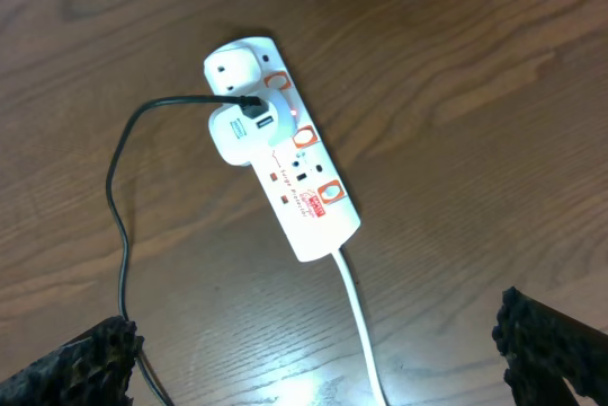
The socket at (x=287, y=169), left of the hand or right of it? left
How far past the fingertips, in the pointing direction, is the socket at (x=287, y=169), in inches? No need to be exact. 9 in
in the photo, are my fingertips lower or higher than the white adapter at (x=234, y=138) lower
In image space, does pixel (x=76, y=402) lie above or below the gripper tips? below
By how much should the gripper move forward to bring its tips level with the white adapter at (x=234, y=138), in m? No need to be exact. 0.21 m
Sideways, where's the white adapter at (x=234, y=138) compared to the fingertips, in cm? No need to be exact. left 5 cm
